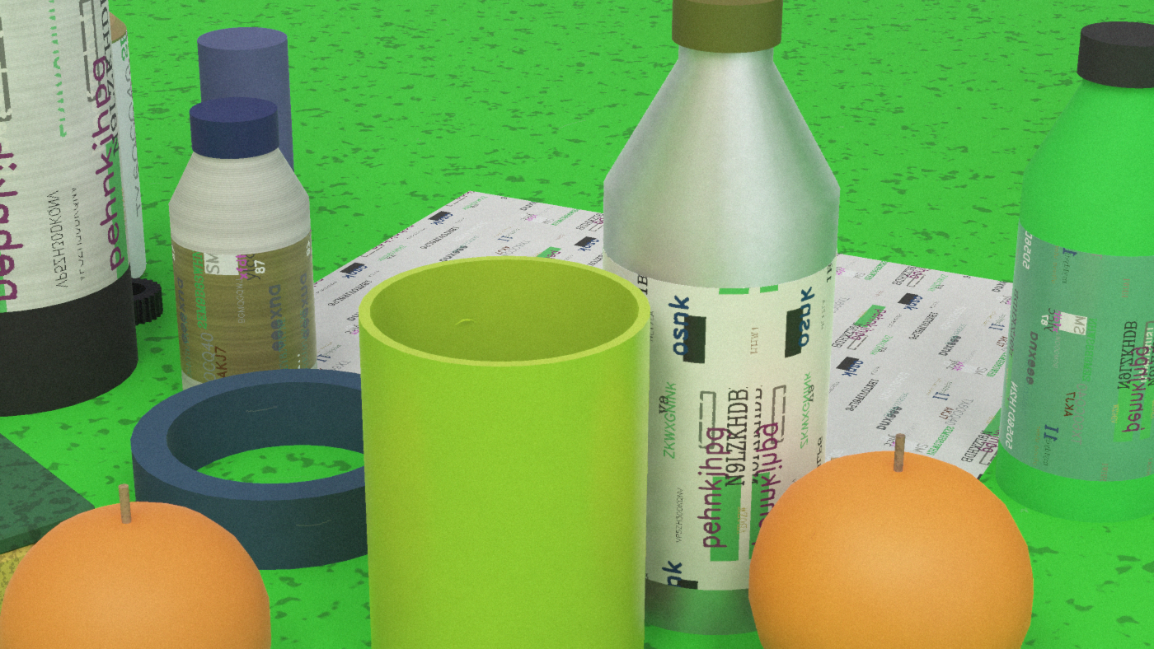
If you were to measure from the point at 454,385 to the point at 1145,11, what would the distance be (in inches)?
35.09

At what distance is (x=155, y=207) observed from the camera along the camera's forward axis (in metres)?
0.94

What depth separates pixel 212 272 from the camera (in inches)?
27.70

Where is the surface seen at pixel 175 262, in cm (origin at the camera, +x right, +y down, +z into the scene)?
(-14.0, -2.2, 71.5)

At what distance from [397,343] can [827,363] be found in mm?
136

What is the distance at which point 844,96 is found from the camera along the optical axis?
1108mm

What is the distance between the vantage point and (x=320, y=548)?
631 mm

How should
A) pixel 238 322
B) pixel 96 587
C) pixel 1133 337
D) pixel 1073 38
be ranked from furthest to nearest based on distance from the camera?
pixel 1073 38 > pixel 238 322 > pixel 1133 337 > pixel 96 587

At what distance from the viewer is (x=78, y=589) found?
1.663 feet

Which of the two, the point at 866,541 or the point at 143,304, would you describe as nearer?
the point at 866,541

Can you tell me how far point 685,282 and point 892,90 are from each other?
59.3 cm

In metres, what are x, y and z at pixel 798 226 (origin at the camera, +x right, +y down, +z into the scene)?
(0.060, -0.027, 0.555)

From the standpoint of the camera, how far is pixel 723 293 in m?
0.56

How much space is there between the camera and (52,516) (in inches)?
23.09

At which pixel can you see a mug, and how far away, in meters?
(505, 455), 0.514 meters

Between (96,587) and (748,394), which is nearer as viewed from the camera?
(96,587)

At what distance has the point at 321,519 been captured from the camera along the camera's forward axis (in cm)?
62.8

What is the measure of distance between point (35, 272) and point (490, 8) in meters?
0.61
